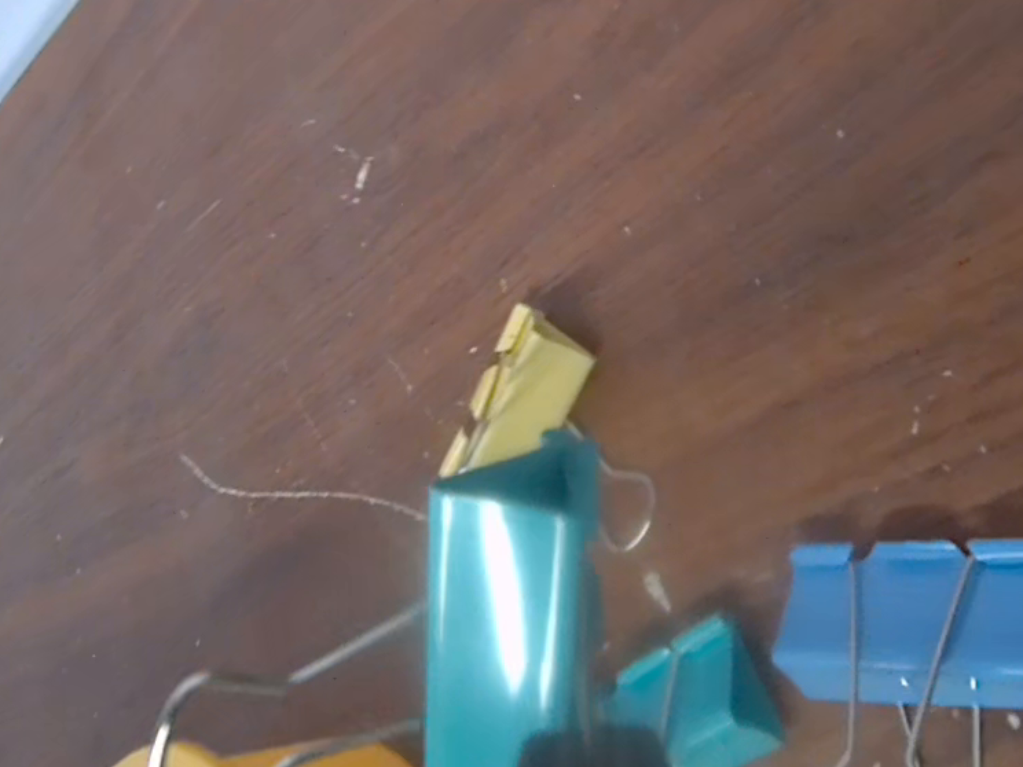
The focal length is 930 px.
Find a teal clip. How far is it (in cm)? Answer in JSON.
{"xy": [512, 584], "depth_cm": 11.6}
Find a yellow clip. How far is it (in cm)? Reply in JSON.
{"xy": [530, 384], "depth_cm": 23.4}
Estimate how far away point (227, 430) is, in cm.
32.9
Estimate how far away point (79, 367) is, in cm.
40.0
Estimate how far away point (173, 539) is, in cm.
33.8
